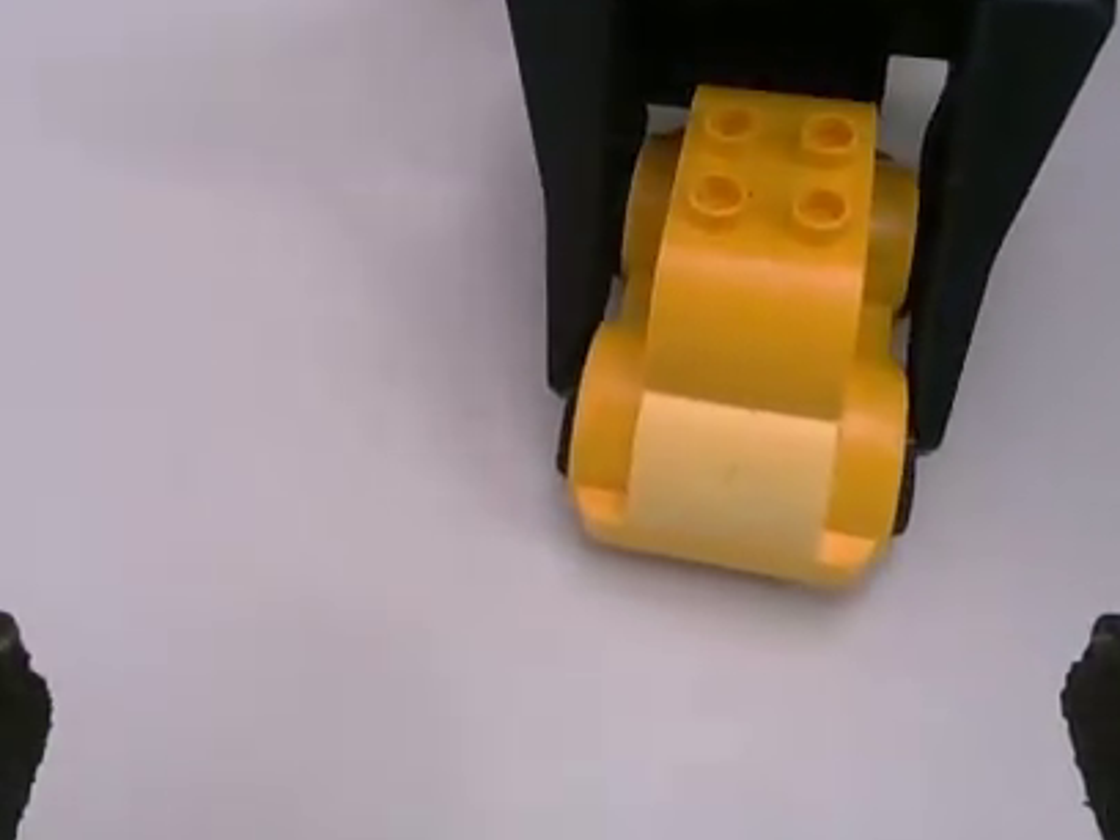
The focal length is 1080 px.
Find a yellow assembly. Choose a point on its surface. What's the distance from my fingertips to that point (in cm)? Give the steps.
Where the fingertips would meet: pixel (547, 676), depth ~ 9.5 cm
Yellow assembly: pixel (742, 415), depth ~ 17.3 cm
Ahead = object depth - fingertip depth = 17.3 - 9.5 = 7.8 cm
Right of the fingertips ~ 3.2 cm
Down from the fingertips ~ -1.4 cm
Total distance = sqrt(ahead**2 + right**2 + down**2) = sqrt(7.8**2 + 3.2**2 + (-1.4)**2) = 8.5 cm
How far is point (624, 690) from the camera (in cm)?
18.5
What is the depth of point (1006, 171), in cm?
17.3
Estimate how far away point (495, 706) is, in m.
0.184
